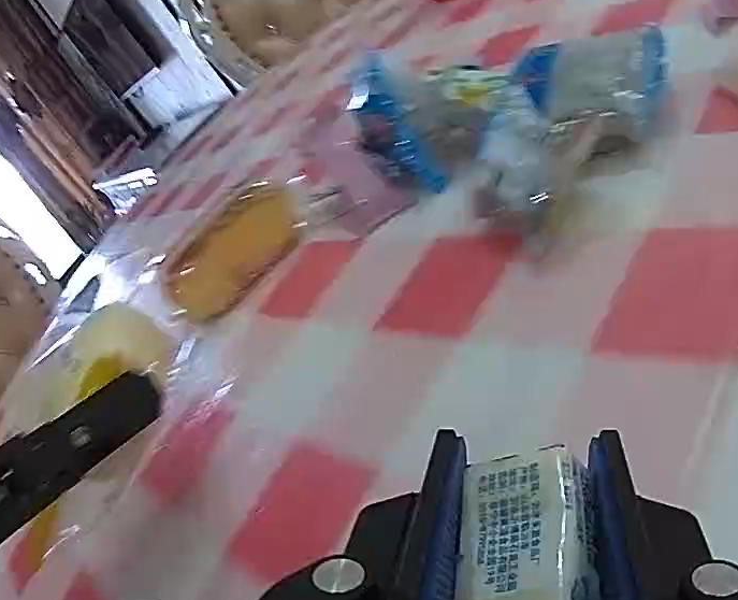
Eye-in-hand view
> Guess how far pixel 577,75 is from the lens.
That's 26.7 cm.
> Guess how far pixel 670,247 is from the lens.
That's 20.6 cm.
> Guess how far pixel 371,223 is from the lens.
That's 35.4 cm.
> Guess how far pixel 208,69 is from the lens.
That's 305.6 cm.
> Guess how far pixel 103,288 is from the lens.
That's 67.1 cm.
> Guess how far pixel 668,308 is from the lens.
That's 18.9 cm.
